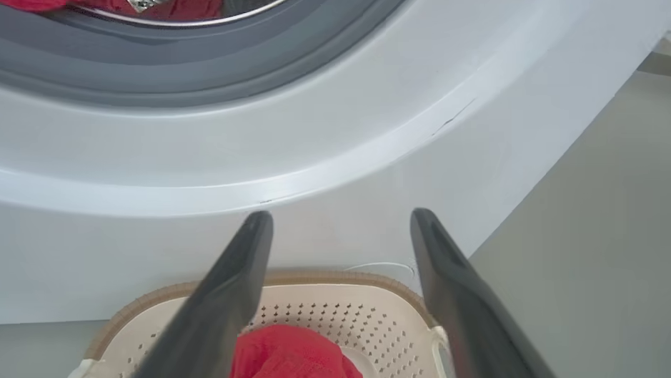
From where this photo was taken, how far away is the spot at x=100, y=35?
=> I'd estimate 20.2 centimetres.
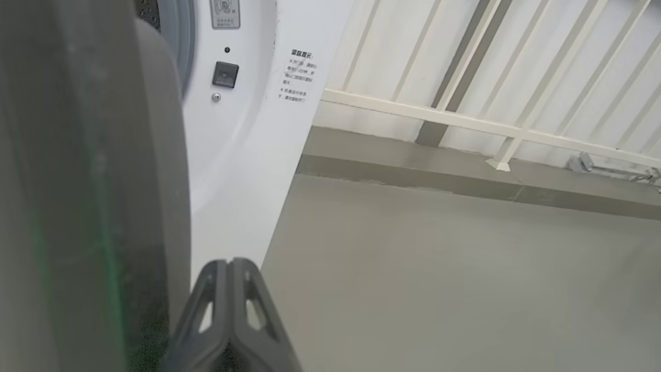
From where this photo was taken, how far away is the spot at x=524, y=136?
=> I'd estimate 178.0 centimetres.
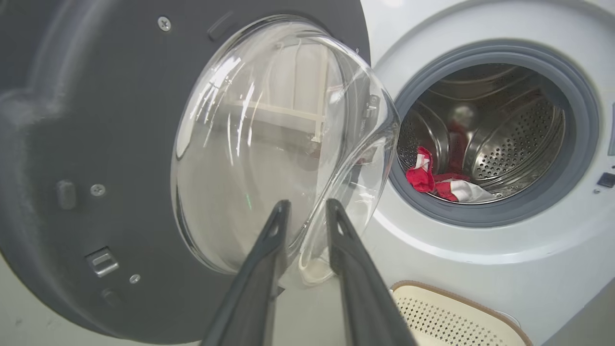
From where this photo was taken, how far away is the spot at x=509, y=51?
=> I'd estimate 33.6 centimetres.
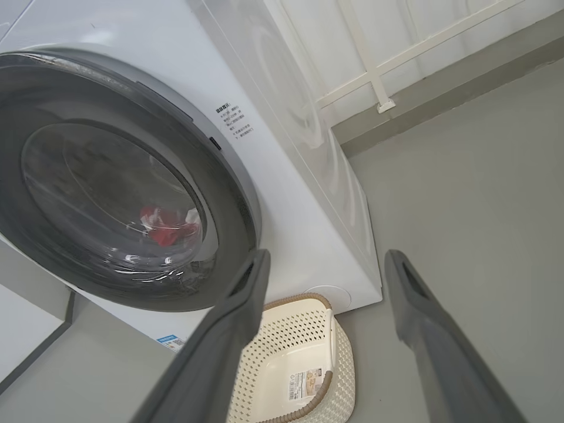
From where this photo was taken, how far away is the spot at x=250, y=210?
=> I'd estimate 41.9 centimetres.
